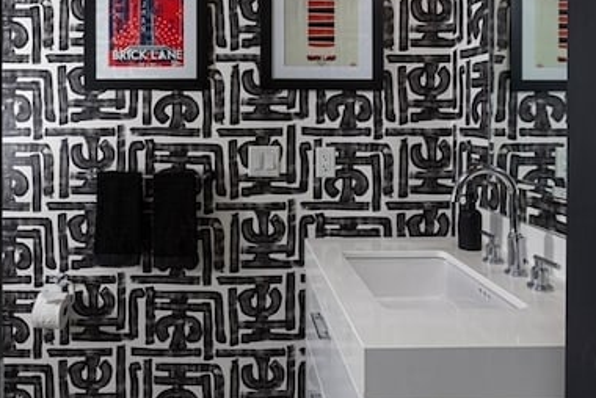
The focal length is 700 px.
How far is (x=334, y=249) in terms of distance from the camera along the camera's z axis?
7.75 feet

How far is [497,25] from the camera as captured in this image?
87.4 inches

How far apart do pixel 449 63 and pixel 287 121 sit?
0.66 m

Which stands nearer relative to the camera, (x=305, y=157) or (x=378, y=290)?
(x=378, y=290)

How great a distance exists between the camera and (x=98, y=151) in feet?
8.66

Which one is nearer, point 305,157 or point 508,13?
point 508,13

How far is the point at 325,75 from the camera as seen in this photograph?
105 inches

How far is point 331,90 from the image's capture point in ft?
8.80

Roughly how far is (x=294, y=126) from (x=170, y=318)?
89 cm

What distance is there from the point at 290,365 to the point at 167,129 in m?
1.03

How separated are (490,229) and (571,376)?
1340mm

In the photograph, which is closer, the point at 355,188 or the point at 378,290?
the point at 378,290

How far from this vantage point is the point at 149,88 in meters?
2.62

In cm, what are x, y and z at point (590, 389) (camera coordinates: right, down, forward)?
(41, 27, 105)

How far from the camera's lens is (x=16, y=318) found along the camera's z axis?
268cm

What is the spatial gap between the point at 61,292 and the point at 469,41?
69.7 inches

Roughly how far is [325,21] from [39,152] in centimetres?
121

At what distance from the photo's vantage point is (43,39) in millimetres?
2579

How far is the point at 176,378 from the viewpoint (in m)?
2.74

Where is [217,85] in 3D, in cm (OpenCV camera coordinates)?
(-31, -44, 265)

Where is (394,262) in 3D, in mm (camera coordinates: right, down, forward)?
(306, 201, 2294)
